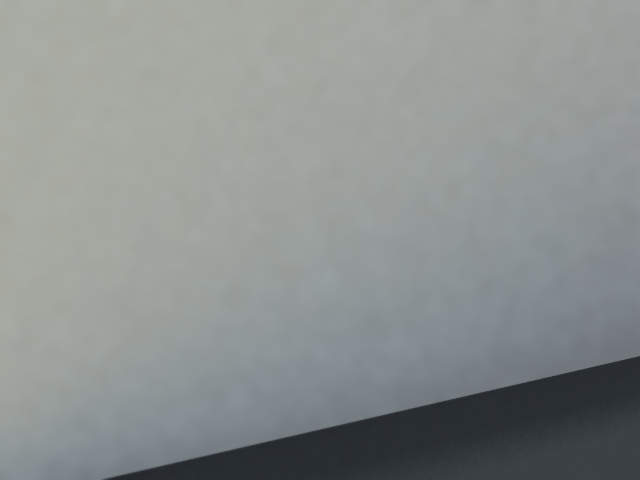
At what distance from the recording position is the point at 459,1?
1.229 ft

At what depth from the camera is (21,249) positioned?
29.2cm

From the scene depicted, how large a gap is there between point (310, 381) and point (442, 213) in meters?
0.055

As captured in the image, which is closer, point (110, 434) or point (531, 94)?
point (110, 434)

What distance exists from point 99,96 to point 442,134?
104mm

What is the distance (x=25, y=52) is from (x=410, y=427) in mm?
132

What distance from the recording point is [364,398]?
37.0cm

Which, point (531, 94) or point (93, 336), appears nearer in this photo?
point (93, 336)

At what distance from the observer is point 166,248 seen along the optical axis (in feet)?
1.044

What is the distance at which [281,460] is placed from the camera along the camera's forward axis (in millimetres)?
334

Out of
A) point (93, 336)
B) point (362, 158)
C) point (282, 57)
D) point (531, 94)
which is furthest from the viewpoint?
point (531, 94)

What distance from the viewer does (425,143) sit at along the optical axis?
373 millimetres

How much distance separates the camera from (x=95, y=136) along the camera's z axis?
0.987ft

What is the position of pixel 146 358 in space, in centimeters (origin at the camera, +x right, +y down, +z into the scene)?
(-3.4, 2.3, 31.8)

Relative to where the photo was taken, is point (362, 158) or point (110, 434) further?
point (362, 158)

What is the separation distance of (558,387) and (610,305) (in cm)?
3.9

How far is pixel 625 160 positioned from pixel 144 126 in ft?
0.567

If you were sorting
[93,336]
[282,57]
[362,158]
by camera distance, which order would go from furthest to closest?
1. [362,158]
2. [282,57]
3. [93,336]

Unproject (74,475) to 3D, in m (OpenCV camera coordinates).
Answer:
(-0.047, 0.045, 0.309)

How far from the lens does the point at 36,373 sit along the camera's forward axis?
0.980 ft

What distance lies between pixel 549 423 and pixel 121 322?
116 millimetres

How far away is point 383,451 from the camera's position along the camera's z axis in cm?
34.5

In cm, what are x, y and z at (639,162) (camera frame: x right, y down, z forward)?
(8.7, -2.1, 44.3)
